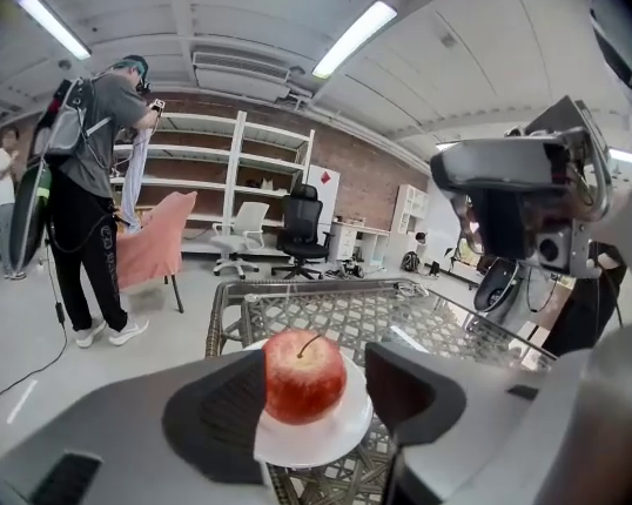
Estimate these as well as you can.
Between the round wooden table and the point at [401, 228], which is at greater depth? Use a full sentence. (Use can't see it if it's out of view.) can't see it
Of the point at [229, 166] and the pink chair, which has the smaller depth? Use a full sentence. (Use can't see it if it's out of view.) Of the point at [229, 166] and the pink chair, the lower depth value goes to the pink chair.
